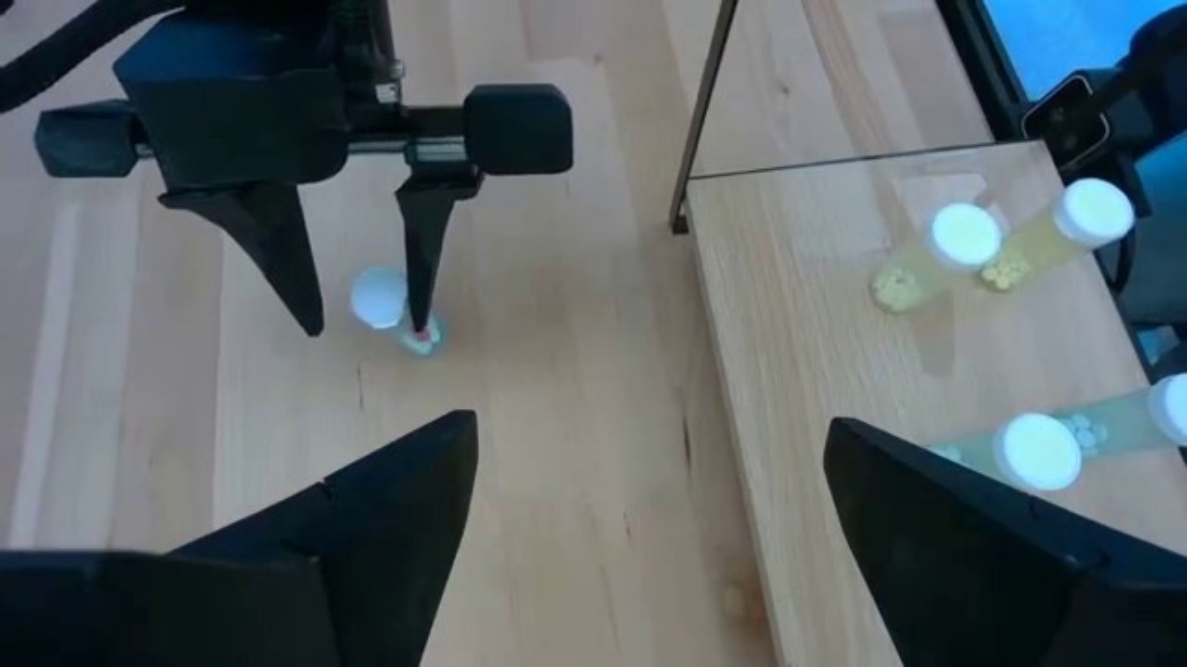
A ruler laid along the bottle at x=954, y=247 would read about 6.3 cm.
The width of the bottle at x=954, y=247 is 2.3 cm.
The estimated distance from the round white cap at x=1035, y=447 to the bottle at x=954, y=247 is 7.8 cm.
